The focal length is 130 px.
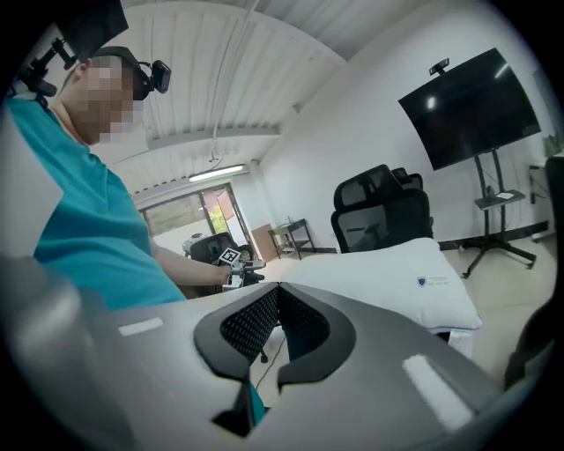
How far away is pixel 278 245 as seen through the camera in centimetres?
373.5

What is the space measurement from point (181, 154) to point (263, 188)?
219.6 centimetres

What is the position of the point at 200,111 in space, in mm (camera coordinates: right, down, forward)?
(-1167, -1573, 1398)

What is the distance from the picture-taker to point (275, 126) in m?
2.492

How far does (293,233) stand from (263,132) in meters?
2.396

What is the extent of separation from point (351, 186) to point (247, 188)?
350.8cm

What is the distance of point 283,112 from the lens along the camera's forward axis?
2116mm

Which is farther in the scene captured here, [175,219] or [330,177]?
[175,219]

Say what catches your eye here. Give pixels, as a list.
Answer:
- cushion [388, 273]

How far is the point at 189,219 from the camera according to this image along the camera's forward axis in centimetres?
325.3

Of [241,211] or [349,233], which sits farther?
[241,211]

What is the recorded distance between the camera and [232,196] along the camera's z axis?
385.8cm

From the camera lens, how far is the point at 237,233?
389.8 centimetres

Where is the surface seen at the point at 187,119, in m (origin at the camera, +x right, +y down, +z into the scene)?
(-1.387, -1.493, 1.411)

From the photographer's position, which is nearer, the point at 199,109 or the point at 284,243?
the point at 199,109

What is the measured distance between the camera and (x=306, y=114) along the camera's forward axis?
192.6cm

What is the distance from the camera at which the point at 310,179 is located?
238.4 centimetres

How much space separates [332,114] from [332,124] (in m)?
0.149
